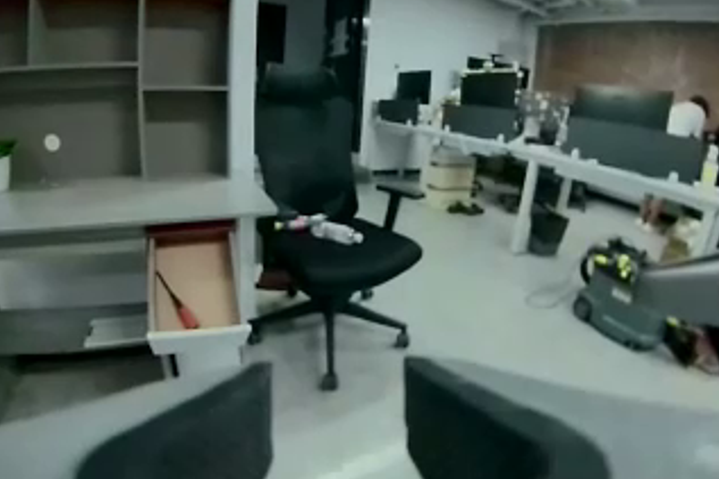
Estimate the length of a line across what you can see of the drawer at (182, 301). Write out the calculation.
Actual span ≈ 19.8 cm
Edges: (148, 301), (237, 301)
Apparent span = 237 - 148 = 89 px
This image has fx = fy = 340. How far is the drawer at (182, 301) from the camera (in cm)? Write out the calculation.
Distance = focal length · actual span / apparent span = 340 · 19.8 / 89 = 75.6 cm
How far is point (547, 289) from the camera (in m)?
1.788
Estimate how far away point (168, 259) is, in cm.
76.6
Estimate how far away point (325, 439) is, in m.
0.901
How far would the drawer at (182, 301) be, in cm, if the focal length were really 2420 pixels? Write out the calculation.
Distance = focal length · actual span / apparent span = 2420 · 19.8 / 89 = 538.4 cm
